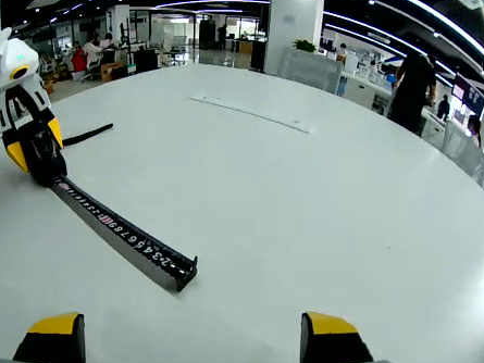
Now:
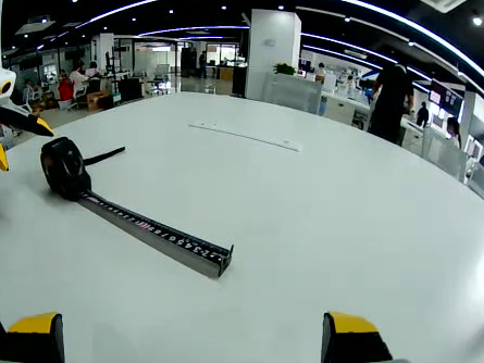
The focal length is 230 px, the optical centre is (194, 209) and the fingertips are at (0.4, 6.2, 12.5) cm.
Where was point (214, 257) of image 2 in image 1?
[175, 268]
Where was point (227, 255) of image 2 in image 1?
[191, 267]
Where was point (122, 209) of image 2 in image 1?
[89, 198]
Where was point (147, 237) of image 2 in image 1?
[108, 235]
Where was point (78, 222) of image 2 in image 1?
[49, 212]
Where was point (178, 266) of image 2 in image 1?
[137, 274]
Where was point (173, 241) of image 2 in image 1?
[132, 243]
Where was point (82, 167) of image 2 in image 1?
[55, 150]
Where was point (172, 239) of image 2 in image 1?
[132, 240]
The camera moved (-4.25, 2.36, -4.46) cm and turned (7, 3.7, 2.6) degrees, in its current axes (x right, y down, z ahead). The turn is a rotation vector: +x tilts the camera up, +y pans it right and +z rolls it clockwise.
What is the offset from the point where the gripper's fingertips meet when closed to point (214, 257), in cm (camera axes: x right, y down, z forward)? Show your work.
Same point in image 1: (175, 268)
Lens distortion: small
Without the rotation = (175, 268) rotated by (-7, -3.7, -2.6) degrees = (162, 301)
Shift in x = 162 − 214 = -52 px
Pixels from centre = 162 − 194 = -32 px
Depth = (focal length × move right − pixels from centre × move ahead) / shift = (230 × (-4.25) − (-32) × (-4.46)) / (-52) = (-977.5 − 142.72) / (-52) = -1120.22 / (-52) = 21.5 cm
Right of the camera = (x − centre x) × depth / focal length = (214 − 194) × 21.5 / 230 = 1.9 cm
Down from the camera = (y − centre y) × depth / focal length = (257 − 209) × 21.5 / 230 = 4.5 cm
From the fingertips = (right, down, depth) − fingertips = (1.9, 4.5, 21.5) − (0.4, 6.2, 12.5) = (1.5, -1.7, 9.0) cm
Between the fingers? no
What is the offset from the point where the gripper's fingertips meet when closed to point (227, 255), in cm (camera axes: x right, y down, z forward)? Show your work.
Same point in image 1: (191, 267)
Lens distortion: small
Without the rotation = (191, 267) rotated by (-7, -3.7, -2.6) degrees = (179, 299)
Shift in x = 179 − 227 = -48 px
Pixels from centre = 179 − 194 = -15 px
Depth = (focal length × move right − pixels from centre × move ahead) / shift = (230 × (-4.25) − (-15) × (-4.46)) / (-48) = (-977.5 − 66.9) / (-48) = -1044.4 / (-48) = 21.8 cm
Right of the camera ≈ 3.2 cm
Down from the camera ≈ 4.5 cm
From the fingertips = (right, down, depth) − fingertips = (3.2, 4.5, 21.8) − (0.4, 6.2, 12.5) = (2.8, -1.7, 9.3) cm
Between the fingers? no
